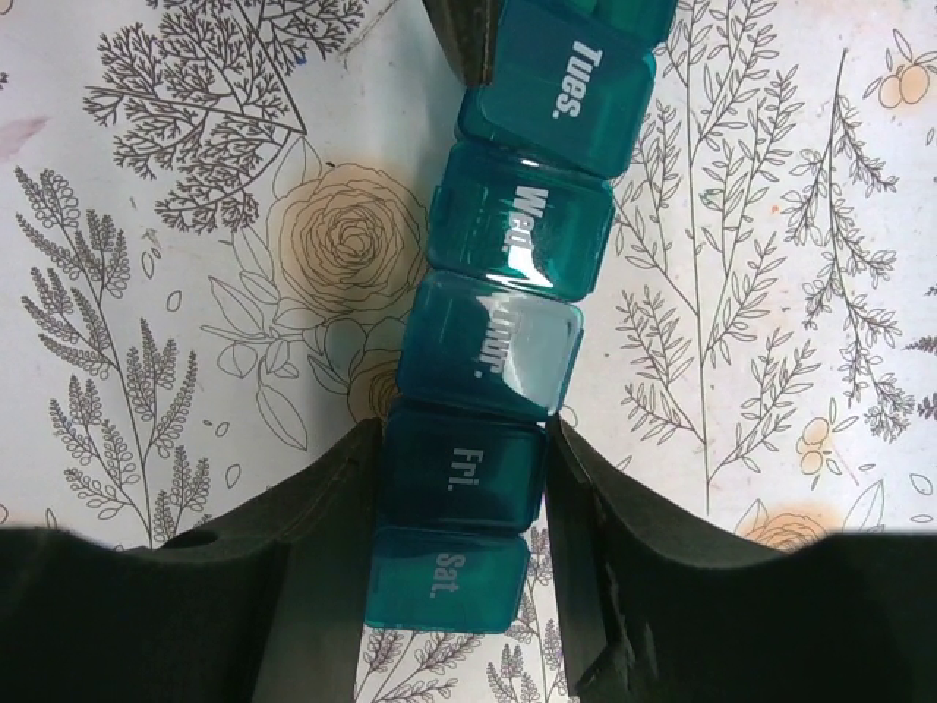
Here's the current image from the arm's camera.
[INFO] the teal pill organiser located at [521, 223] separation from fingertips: 0.056 m
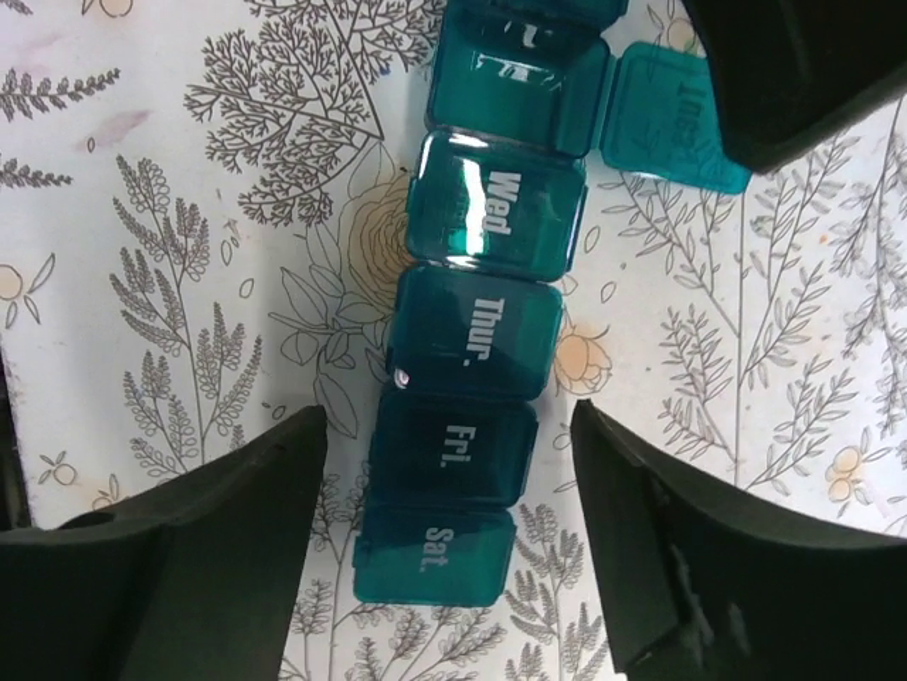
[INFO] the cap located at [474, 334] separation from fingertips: 0.030 m
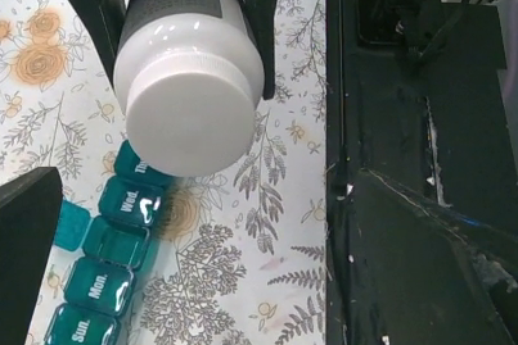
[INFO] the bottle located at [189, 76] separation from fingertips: 0.032 m
